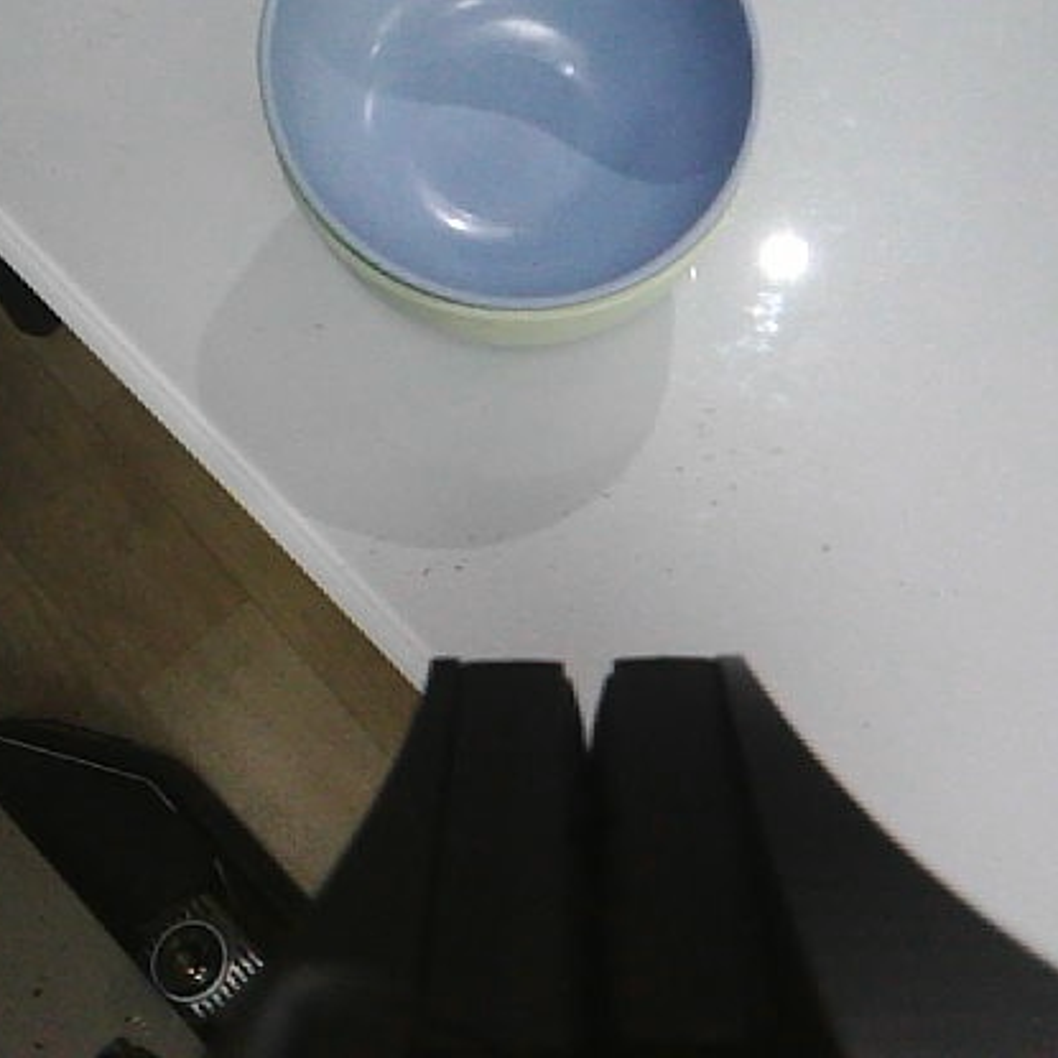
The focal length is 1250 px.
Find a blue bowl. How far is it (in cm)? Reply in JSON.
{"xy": [508, 57], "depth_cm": 38.8}
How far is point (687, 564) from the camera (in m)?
0.362
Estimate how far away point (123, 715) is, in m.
1.007
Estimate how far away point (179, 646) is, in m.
1.029
